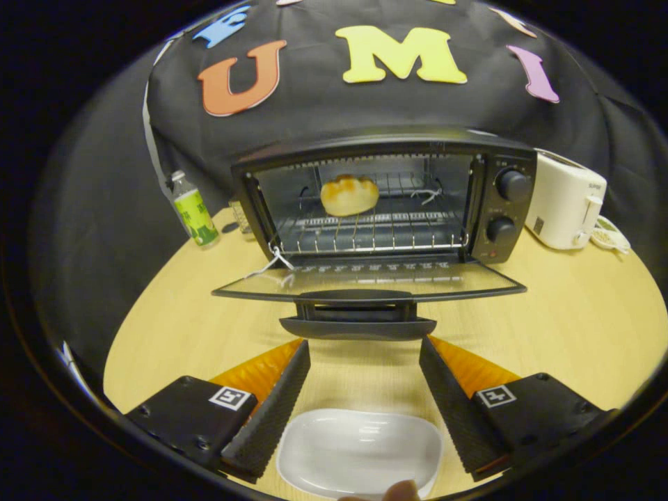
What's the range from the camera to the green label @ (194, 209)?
15.7 inches
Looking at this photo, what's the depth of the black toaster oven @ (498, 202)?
7.3 inches
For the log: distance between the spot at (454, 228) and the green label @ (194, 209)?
18.9 inches
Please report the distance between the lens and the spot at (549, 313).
6.4 inches
